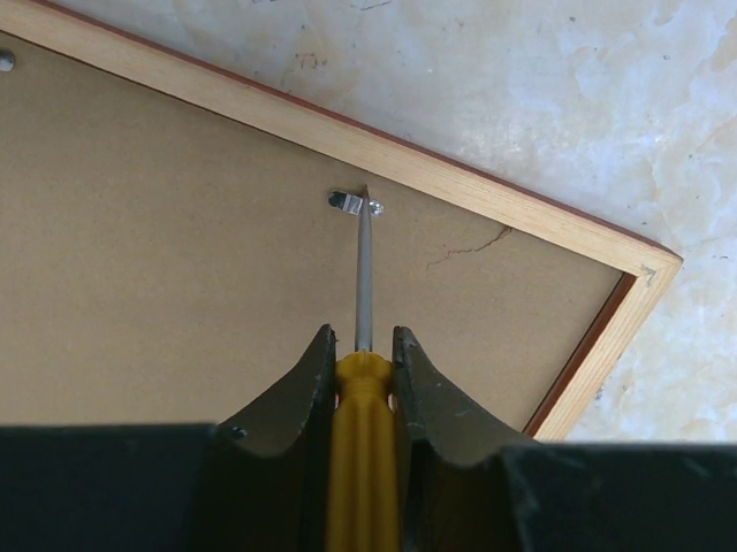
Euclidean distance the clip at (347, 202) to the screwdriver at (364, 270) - 4.5 centimetres
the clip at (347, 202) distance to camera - 21.1 centimetres
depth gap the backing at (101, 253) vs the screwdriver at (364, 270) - 5.2 centimetres
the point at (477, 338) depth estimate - 23.4 centimetres
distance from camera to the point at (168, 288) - 23.4 centimetres
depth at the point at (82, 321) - 24.5 centimetres
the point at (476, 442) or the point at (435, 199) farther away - the point at (435, 199)
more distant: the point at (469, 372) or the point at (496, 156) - the point at (469, 372)
